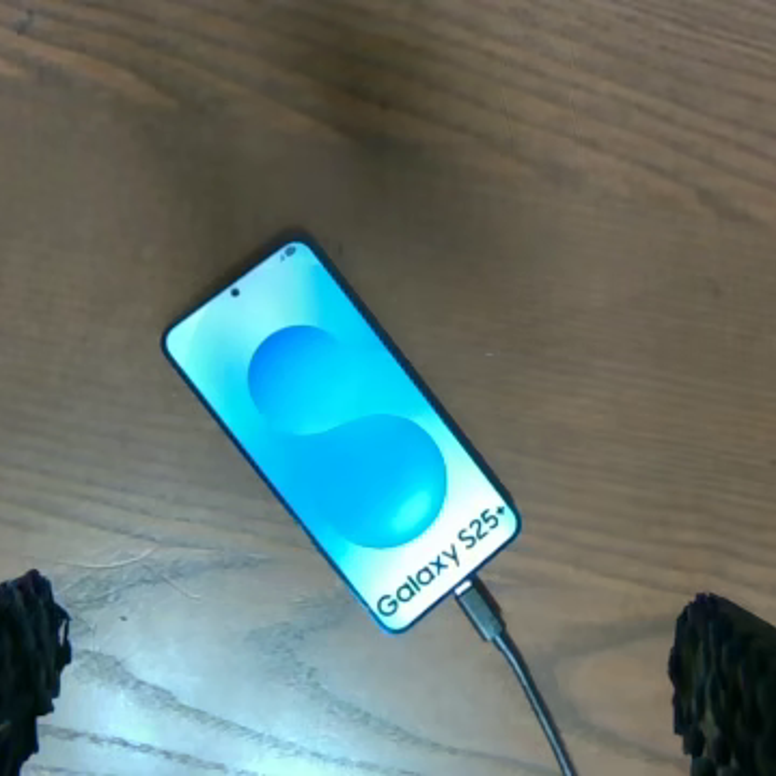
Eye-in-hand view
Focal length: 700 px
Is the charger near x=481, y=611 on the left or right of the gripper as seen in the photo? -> right
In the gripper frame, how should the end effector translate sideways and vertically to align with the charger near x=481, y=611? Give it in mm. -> right 49mm, then down 144mm
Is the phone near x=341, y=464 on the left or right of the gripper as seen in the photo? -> left
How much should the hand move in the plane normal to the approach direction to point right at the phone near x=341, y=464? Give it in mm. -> left 10mm, then down 81mm
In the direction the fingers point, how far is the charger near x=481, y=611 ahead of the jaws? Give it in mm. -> 156mm
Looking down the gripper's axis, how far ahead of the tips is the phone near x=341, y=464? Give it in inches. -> 6.8in
